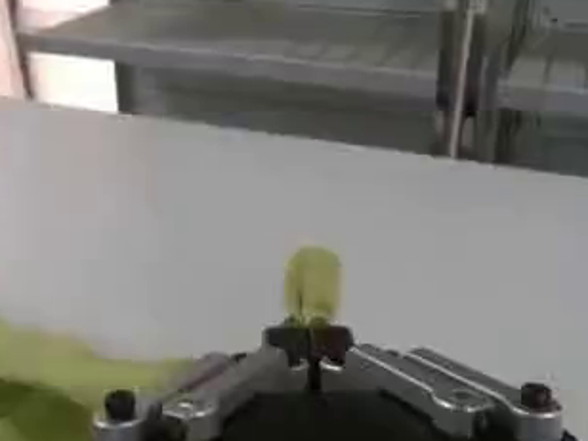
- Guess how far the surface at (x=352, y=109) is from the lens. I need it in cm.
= 145.2
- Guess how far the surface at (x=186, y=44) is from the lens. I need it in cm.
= 117.7
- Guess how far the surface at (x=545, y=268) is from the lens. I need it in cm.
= 41.0
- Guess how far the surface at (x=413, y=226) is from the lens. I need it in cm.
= 45.9
